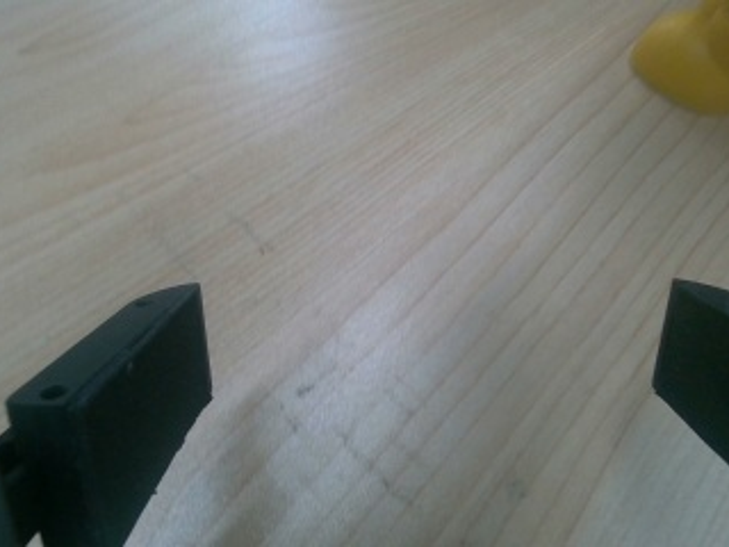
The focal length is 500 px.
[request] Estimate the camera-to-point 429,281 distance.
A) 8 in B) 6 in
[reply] B) 6 in
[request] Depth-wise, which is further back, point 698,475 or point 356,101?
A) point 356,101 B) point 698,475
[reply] A) point 356,101
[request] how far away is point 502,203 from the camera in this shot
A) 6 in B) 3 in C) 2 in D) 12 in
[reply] A) 6 in
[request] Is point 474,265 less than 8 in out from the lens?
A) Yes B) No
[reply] A) Yes
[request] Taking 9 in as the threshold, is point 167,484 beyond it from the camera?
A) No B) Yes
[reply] A) No
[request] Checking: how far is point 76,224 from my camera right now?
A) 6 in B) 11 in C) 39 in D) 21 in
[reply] A) 6 in
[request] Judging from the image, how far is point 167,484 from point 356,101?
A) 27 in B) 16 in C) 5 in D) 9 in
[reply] C) 5 in
